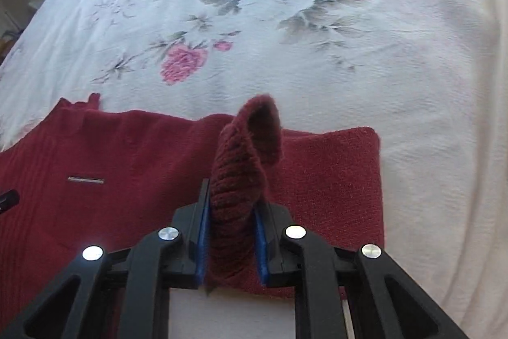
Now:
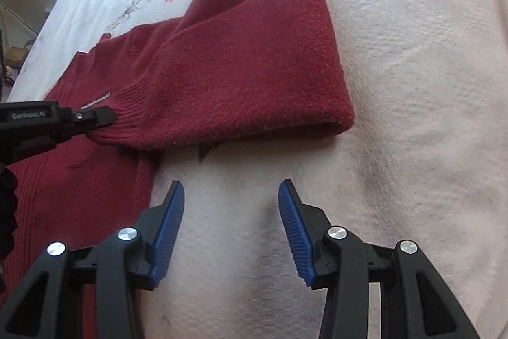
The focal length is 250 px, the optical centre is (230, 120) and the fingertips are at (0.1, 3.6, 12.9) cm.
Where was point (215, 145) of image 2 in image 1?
[220, 285]
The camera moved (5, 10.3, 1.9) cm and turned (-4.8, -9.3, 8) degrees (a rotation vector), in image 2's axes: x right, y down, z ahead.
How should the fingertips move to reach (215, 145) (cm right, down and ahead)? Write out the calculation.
Match in image 1: (220, 285)
Lens distortion: too large to triangulate
Estimated depth ≈ 16.5 cm
Right of the camera = (x − centre x) × depth / focal length = (215 − 230) × 16.5 / 250 = -1.0 cm
Down from the camera = (y − centre y) × depth / focal length = (145 − 120) × 16.5 / 250 = 1.6 cm
Offset = (right, down, depth) − fingertips = (-1.0, 1.6, 16.5) − (0.1, 3.6, 12.9) = (-1.1, -2.0, 3.6) cm
Between the fingers? no
